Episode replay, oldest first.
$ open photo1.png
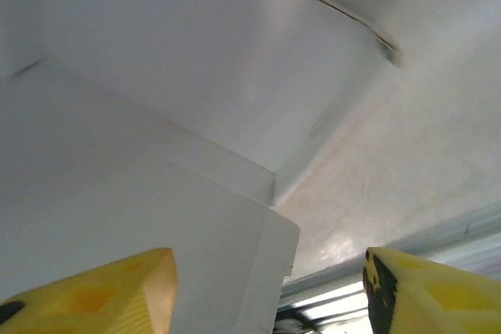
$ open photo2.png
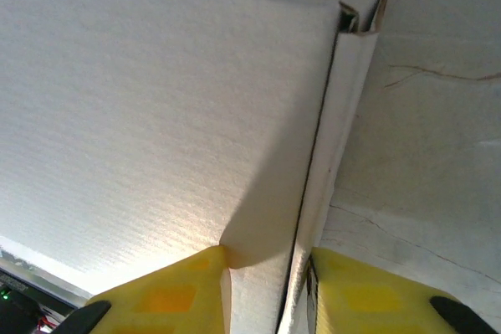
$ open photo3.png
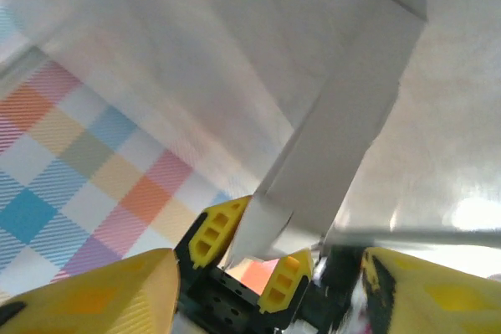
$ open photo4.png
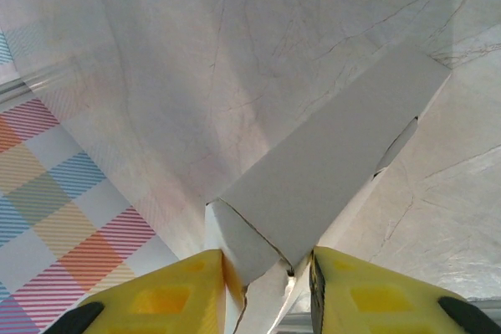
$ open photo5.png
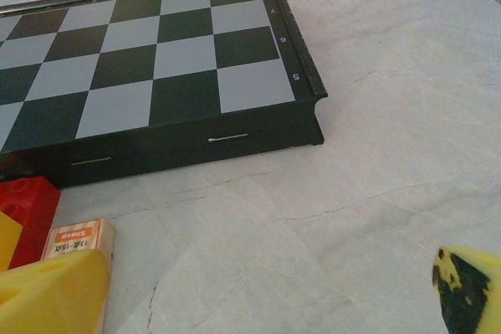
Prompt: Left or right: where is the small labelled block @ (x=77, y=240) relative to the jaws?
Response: left

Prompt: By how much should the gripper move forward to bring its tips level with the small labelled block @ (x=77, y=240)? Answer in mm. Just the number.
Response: 58

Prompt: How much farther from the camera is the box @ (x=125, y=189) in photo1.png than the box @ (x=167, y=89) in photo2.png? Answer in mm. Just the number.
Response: 114

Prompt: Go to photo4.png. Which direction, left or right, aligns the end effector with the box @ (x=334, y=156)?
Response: right

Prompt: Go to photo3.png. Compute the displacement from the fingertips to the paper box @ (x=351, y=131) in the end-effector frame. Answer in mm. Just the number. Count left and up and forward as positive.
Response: [-37, +13, +63]

